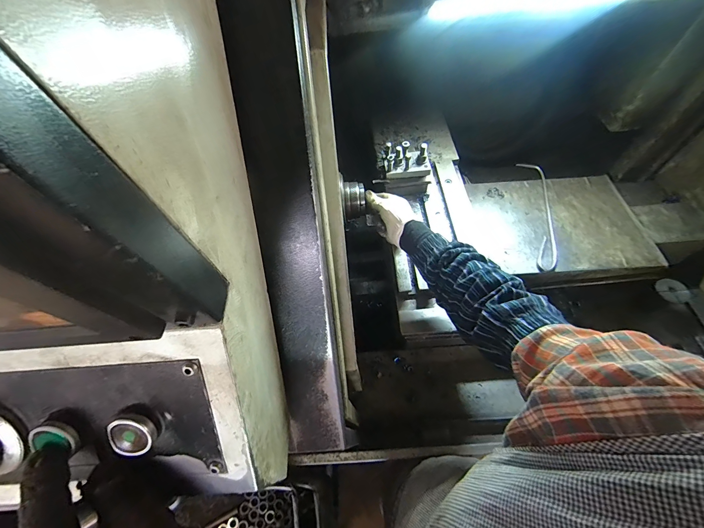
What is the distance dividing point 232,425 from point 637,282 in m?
1.000

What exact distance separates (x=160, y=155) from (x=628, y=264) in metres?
0.920

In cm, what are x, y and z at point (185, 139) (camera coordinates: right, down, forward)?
(-8.9, -6.6, 15.7)

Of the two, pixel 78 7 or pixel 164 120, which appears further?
pixel 164 120

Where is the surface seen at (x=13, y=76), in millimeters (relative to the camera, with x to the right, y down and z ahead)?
(-90, -50, 79)

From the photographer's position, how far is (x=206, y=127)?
0.178 meters

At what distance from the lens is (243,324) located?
210 mm

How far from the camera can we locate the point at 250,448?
8.13 inches

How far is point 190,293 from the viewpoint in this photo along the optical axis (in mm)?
148

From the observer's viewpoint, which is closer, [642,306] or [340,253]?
[340,253]

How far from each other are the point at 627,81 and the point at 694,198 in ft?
1.163

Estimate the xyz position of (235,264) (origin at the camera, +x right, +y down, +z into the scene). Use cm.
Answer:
(-8.1, 0.1, 20.5)

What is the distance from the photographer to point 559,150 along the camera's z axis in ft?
3.503

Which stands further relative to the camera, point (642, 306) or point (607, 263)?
point (642, 306)

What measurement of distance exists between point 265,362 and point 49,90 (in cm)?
21.1

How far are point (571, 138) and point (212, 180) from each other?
1.230 m

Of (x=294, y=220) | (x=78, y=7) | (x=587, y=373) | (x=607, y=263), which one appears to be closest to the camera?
(x=78, y=7)

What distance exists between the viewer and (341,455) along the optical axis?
0.625 meters

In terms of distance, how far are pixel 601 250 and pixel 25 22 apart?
933 mm

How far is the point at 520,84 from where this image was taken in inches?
40.14

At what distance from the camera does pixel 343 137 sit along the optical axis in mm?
954

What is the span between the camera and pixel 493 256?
2.360 feet

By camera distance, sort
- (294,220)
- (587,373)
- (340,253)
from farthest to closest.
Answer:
(340,253), (294,220), (587,373)
